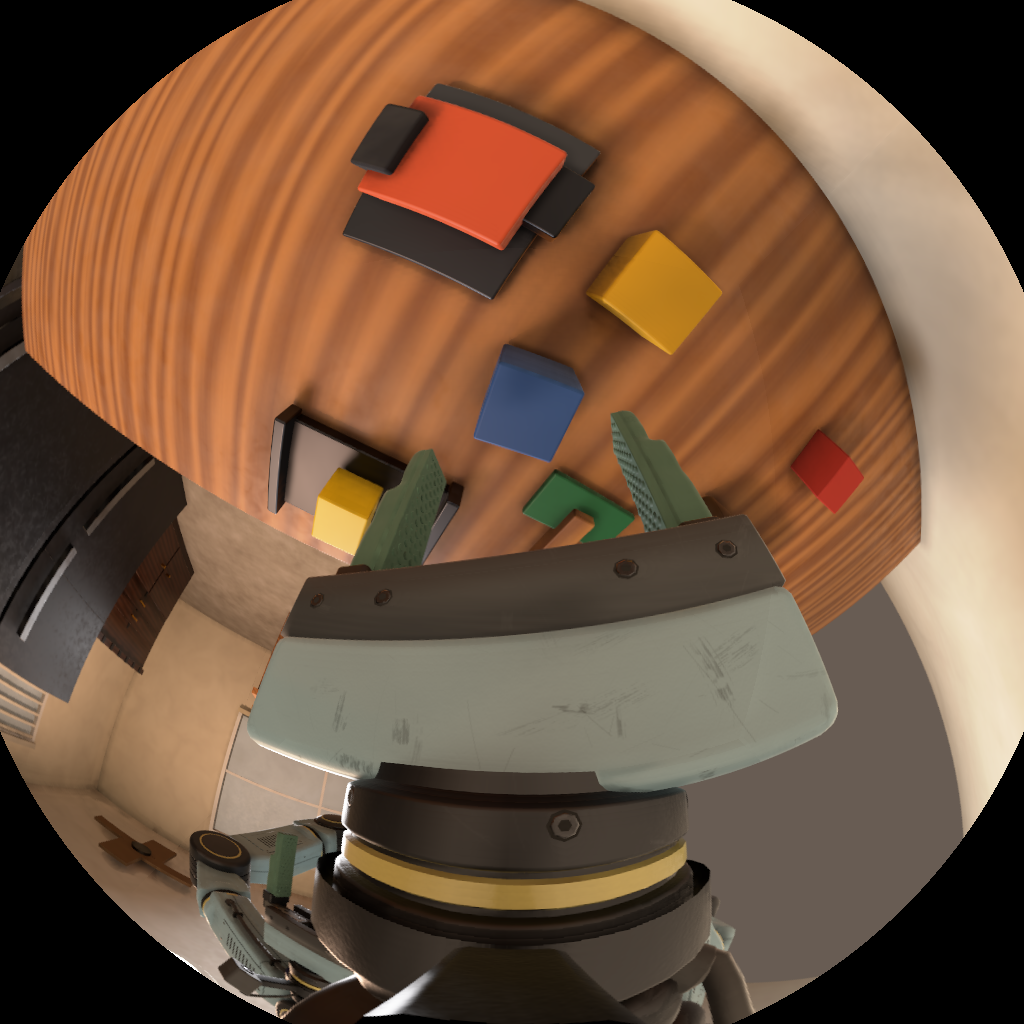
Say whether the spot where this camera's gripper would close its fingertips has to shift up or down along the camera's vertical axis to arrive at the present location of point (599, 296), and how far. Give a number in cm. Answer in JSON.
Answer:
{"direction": "up", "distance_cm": 8.1}

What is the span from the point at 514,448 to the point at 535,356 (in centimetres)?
6.2

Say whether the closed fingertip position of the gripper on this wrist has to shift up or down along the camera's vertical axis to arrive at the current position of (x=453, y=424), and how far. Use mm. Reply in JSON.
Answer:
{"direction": "up", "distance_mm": 36}

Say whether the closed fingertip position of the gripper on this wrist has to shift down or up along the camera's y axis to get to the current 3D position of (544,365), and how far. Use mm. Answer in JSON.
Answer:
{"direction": "up", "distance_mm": 58}

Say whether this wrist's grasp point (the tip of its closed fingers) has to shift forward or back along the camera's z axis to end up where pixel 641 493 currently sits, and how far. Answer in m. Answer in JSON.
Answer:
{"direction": "back", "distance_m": 0.048}

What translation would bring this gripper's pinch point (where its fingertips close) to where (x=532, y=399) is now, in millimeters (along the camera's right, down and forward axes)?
(6, -32, 26)

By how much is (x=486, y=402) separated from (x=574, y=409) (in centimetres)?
4.9

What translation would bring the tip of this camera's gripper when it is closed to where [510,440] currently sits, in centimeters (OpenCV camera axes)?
(-0.6, -1.3, 4.4)

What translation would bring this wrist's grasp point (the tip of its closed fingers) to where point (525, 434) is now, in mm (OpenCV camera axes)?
(3, -16, 41)

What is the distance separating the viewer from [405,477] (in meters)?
0.135

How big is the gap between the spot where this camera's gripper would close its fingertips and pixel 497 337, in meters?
0.098

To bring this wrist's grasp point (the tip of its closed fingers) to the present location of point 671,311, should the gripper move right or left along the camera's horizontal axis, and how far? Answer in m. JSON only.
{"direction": "right", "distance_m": 0.077}

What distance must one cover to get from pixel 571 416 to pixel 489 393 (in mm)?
48

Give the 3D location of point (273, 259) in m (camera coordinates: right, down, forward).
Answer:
(-0.170, -0.180, 0.148)

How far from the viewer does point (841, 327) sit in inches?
5.97

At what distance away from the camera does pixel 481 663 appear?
0.166 feet

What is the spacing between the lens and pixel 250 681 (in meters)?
2.551

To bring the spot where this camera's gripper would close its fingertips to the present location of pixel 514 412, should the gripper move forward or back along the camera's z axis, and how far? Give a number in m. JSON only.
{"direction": "forward", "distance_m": 0.032}

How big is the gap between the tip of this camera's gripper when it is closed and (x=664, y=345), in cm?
9.6

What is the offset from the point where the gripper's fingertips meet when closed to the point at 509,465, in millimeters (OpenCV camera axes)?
(-7, -8, 114)
